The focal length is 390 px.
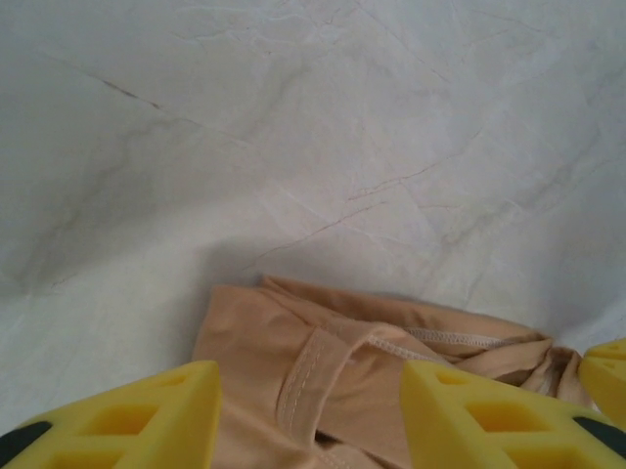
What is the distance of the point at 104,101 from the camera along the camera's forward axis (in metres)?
0.120

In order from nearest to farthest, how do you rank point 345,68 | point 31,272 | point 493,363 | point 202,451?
point 202,451 < point 31,272 < point 345,68 < point 493,363

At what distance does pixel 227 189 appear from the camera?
13.9 centimetres

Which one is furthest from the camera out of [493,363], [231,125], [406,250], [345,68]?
[493,363]

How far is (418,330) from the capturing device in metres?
0.181

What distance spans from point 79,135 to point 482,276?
194mm

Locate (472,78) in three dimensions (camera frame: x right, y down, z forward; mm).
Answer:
(84, -80, 193)

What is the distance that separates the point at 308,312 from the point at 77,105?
0.328 ft

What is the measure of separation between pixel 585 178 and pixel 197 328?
9.98 inches

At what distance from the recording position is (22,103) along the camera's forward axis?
0.362 feet

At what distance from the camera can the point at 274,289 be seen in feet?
0.475

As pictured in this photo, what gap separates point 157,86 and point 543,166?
212mm

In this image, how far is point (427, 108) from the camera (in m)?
0.180

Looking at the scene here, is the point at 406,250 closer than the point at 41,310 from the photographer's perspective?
No

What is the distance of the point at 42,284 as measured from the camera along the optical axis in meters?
0.115

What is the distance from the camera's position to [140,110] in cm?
12.5

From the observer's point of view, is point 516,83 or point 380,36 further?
point 516,83

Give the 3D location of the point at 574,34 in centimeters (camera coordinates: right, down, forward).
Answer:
(16.1, -12.1, 22.9)

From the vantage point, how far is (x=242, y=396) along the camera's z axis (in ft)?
0.402

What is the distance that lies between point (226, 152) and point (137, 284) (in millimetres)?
55

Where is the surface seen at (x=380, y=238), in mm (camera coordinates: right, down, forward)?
(33, 1, 172)

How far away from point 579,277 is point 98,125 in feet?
0.930

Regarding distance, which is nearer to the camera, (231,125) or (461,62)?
(231,125)
